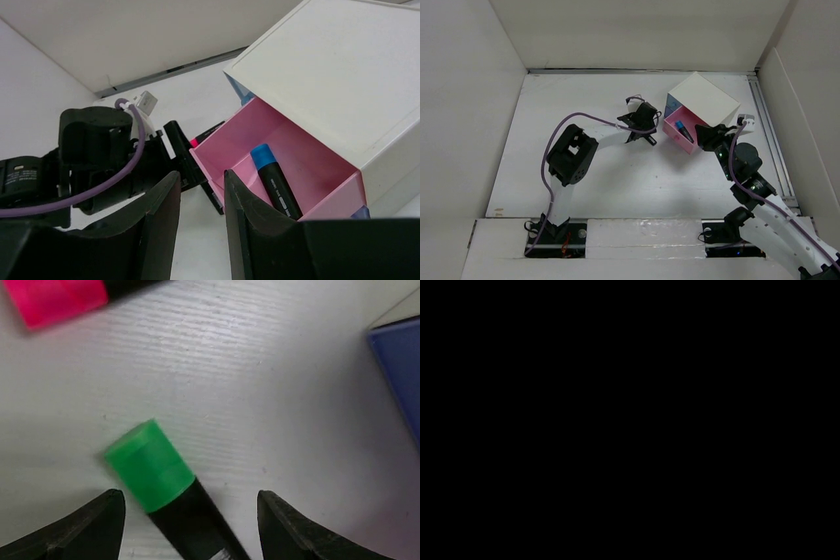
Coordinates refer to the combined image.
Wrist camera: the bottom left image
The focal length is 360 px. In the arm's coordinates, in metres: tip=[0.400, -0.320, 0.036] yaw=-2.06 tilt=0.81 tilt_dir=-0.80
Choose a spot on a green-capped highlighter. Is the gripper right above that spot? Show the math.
Green-capped highlighter: at (187, 522)
Going straight down, the gripper lands at: (185, 493)
Error right in the image ≈ 0.000 m
Error up in the image ≈ -0.013 m
Image right, in the arm's axes = (cos(yaw), sin(yaw)) = (cos(-2.06), sin(-2.06)) = (-0.470, -0.883)
Image up, in the arm's axes = (-sin(yaw), cos(yaw)) = (0.883, -0.470)
Move = error right × image right + error up × image up = 0.000 × (-0.470, -0.883) + (-0.013) × (0.883, -0.470) = (-0.011, 0.006) m
Target = tip + move = (0.400, -0.320) + (-0.011, 0.006) = (0.389, -0.314) m
Length of the move = √((-0.011)² + 0.006²) = 0.013 m
Lined up (within 0.02 m)? 0.013 < 0.02, so yes
